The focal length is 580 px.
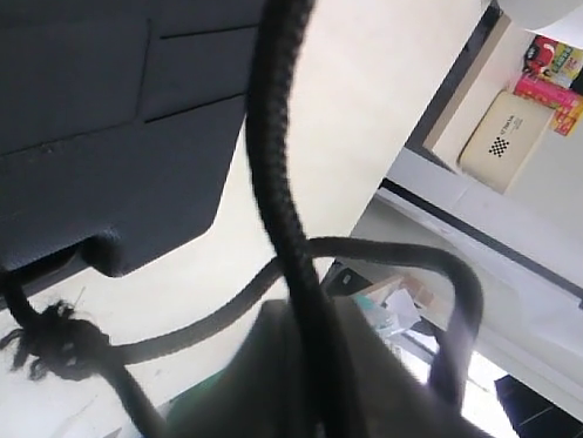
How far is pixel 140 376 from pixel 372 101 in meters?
0.399

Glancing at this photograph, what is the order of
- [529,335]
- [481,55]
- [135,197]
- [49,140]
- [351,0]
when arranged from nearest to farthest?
[49,140] → [135,197] → [351,0] → [481,55] → [529,335]

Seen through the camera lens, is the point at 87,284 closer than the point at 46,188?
No

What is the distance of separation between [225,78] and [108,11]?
8.5 centimetres

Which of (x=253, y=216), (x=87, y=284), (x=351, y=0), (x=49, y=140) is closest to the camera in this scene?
(x=49, y=140)

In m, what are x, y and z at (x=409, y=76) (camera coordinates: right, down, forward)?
(0.157, -0.187, 0.758)

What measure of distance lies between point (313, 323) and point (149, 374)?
52.1cm

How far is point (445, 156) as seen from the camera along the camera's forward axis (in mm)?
1368

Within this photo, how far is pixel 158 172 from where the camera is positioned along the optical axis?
0.276 metres

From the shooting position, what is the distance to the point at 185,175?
0.297 m

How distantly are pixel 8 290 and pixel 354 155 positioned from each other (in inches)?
21.39

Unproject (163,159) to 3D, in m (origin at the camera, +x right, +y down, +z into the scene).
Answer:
(-0.060, -0.028, 0.274)

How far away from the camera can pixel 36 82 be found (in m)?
0.192

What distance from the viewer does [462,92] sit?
1194 millimetres

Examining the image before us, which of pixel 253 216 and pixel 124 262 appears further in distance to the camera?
pixel 253 216

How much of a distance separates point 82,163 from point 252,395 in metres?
0.176

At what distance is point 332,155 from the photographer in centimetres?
67.4

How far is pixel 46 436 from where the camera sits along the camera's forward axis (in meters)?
0.466

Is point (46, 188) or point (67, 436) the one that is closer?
point (46, 188)

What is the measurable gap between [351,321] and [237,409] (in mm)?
33

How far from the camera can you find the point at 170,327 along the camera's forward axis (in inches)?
22.05

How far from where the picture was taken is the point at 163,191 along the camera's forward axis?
0.290 meters

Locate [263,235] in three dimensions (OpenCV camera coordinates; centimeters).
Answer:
(-3.1, 1.8, 62.8)
